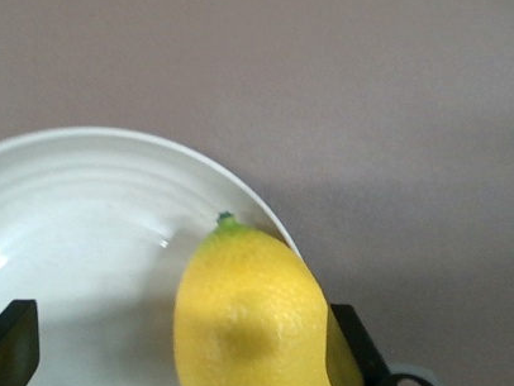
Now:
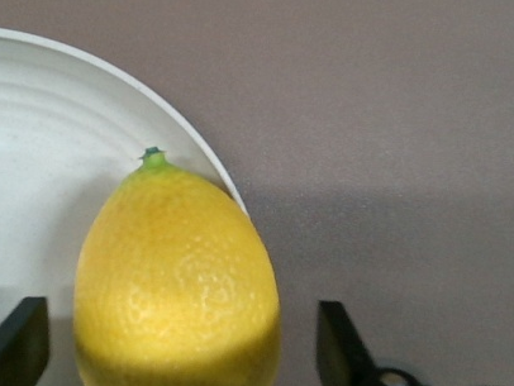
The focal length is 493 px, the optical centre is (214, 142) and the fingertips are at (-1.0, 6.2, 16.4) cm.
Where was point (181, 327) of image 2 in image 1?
[266, 355]
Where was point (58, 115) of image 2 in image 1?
[142, 186]
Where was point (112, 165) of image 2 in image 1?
[187, 221]
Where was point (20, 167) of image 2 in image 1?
[116, 229]
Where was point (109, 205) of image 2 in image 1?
[197, 261]
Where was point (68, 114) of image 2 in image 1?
[151, 184]
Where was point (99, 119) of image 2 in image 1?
[175, 186]
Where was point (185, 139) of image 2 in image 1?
[246, 199]
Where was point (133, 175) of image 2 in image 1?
[212, 236]
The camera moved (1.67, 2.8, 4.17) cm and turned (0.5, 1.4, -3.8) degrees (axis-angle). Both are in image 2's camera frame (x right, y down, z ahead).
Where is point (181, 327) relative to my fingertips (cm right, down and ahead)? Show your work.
In image 1: (266, 355)
Lens distortion: small
With the camera's turn undone = (266, 355) rotated by (-0.5, -1.4, 3.8) degrees = (240, 362)
Parallax in x = 240 - 181 = 59 px
Pixels from centre = 240 - 214 = 26 px
Depth = (focal length * move right - pixels from centre * move ahead) / parallax = (493 * 1.67 - 26 * 4.17) / 59 = (823.31 - 108.42) / 59 = 714.89 / 59 = 12.1 cm
Right of the camera = (x - centre x) * depth / focal length = (181 - 214) * 12.1 / 493 = -0.8 cm
Down from the camera = (y - centre y) * depth / focal length = (327 - 142) * 12.1 / 493 = 4.5 cm
Offset = (right, down, depth) - fingertips = (-0.8, 4.5, 12.1) - (-1.0, 6.2, 16.4) = (0.2, -1.7, -4.3) cm
Between the fingers? no
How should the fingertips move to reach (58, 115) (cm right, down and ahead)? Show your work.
In image 1: (142, 186)
Lens distortion: small
With the camera's turn undone = (142, 186) rotated by (-0.5, -1.4, 3.8) degrees = (127, 185)
Parallax in y = 185 - 115 = 70 px
Pixels from centre = 185 - 142 = 43 px
Depth = (focal length * move down - pixels from centre * move ahead) / parallax = (493 * 2.8 - 43 * 4.17) / 70 = (1380.4 - 179.31) / 70 = 1201.09 / 70 = 17.2 cm
Right of the camera = (x - centre x) * depth / focal length = (58 - 214) * 17.2 / 493 = -5.4 cm
Down from the camera = (y - centre y) * depth / focal length = (115 - 142) * 17.2 / 493 = -0.9 cm
Offset = (right, down, depth) - fingertips = (-5.4, -0.9, 17.2) - (-1.0, 6.2, 16.4) = (-4.4, -7.1, 0.8) cm
Between the fingers? no
